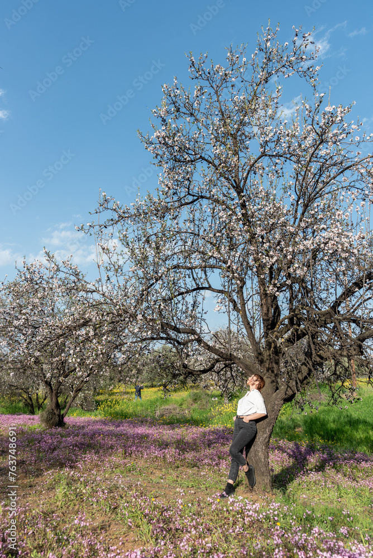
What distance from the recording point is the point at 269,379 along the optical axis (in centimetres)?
872

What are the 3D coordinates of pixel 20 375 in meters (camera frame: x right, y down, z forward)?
(-10.49, 6.10, 19.91)

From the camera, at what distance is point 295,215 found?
28.7 feet

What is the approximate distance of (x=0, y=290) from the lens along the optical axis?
17.1 metres

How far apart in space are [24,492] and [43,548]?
8.70 feet

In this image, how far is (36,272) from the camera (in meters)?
12.2

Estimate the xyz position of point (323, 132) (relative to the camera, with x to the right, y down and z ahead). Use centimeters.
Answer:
(372, -398, 853)

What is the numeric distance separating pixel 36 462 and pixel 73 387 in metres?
9.31

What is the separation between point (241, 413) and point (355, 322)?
3.54 m

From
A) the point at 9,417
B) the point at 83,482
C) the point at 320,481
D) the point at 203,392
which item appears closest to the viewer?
the point at 83,482

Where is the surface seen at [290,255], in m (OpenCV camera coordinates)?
(2.57, -0.59, 7.75)

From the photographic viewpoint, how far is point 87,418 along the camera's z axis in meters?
22.4

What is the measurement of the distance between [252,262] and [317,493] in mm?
6348

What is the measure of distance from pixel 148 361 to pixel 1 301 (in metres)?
11.7

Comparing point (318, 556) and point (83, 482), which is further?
point (83, 482)

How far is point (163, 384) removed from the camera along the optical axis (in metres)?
9.75

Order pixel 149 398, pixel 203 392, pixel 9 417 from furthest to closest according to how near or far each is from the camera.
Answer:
pixel 149 398, pixel 9 417, pixel 203 392

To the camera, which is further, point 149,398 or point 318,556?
point 149,398

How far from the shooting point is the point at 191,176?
9664 millimetres

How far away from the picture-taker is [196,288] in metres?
9.39

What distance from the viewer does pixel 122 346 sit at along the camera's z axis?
26.7 ft

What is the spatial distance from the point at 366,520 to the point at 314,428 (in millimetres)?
10101

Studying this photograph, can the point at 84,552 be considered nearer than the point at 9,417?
Yes
